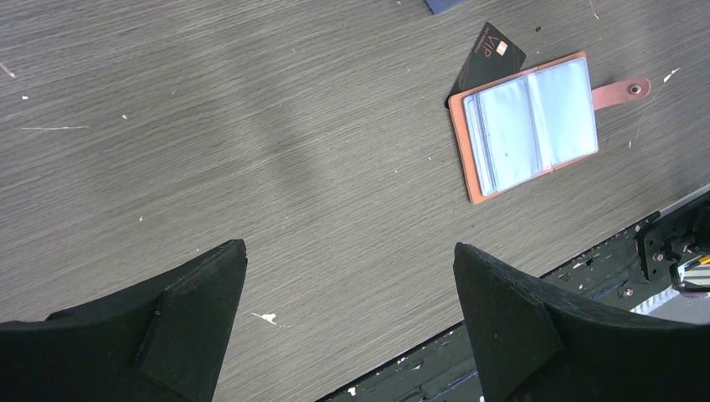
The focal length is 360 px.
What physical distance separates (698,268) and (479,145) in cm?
38.6

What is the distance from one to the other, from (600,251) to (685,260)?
137 mm

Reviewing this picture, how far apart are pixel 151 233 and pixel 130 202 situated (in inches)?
1.06

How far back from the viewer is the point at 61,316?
0.074 metres

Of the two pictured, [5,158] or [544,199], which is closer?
[5,158]

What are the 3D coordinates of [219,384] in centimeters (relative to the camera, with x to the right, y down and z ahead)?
(-11.5, 15.6, 30.6)

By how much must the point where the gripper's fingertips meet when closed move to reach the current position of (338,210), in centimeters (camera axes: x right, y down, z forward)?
(-1.1, -1.1, 16.0)

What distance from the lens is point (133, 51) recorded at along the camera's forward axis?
0.244m

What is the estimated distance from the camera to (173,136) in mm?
261

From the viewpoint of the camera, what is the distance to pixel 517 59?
1.102 feet

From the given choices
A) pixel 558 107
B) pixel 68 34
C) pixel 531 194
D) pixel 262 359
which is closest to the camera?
pixel 68 34

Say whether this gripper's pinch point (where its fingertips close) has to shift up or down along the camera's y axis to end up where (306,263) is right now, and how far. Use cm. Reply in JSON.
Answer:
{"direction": "down", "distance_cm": 3.4}

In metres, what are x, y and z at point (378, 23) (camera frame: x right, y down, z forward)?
(0.019, -0.145, 0.291)

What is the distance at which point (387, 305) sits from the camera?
13.48 inches

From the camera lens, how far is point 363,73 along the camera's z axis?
295 mm

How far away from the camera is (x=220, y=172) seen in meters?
0.275

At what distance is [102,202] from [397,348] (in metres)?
0.282

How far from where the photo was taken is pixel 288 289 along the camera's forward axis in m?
0.309

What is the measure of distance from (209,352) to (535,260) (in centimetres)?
36.8

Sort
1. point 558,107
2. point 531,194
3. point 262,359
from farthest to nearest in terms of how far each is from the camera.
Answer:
point 531,194 > point 558,107 > point 262,359

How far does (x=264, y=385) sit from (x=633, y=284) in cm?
44.3

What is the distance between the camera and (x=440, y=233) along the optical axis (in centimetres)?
34.6

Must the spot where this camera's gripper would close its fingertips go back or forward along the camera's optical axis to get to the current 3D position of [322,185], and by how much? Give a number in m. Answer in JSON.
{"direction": "forward", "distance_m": 0.152}

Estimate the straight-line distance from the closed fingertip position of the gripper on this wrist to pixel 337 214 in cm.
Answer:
16.1

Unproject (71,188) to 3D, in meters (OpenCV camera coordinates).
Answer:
(-0.196, -0.010, 0.247)

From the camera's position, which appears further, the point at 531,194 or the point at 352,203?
the point at 531,194
